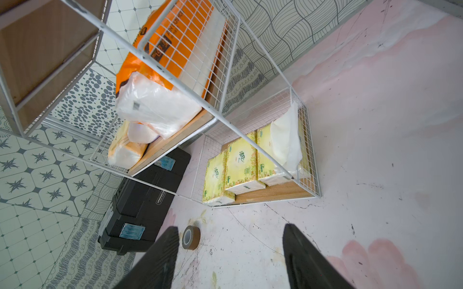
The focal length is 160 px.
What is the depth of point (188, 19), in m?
0.168
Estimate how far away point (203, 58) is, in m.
0.167
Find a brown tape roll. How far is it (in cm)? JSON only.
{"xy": [192, 234], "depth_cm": 46.2}
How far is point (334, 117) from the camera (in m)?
0.331
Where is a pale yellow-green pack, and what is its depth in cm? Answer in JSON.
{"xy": [216, 197], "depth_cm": 40.6}
